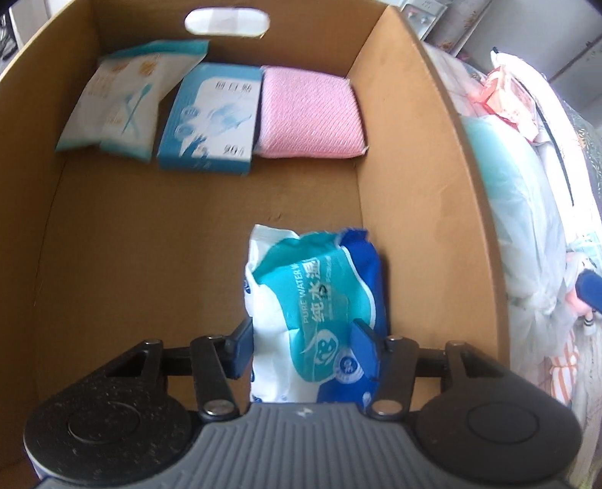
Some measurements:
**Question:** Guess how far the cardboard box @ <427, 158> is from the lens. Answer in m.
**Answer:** 0.148 metres

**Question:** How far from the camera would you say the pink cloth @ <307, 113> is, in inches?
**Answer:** 8.1 inches

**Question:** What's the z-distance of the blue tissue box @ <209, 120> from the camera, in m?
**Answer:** 0.184 metres

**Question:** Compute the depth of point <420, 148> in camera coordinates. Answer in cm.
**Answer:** 15.3 centimetres

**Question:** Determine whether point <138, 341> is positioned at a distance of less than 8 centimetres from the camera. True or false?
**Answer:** False

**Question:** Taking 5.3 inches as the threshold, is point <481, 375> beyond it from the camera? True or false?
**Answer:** False

